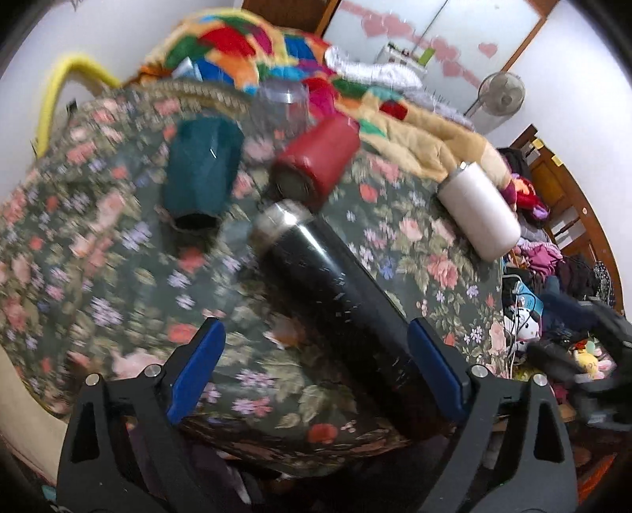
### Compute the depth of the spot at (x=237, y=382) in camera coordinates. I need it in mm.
154

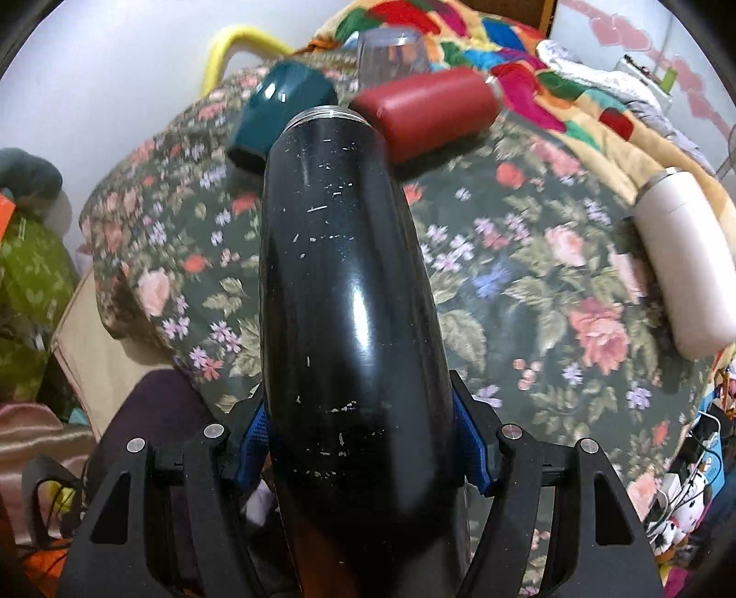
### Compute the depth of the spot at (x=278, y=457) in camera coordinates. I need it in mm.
72

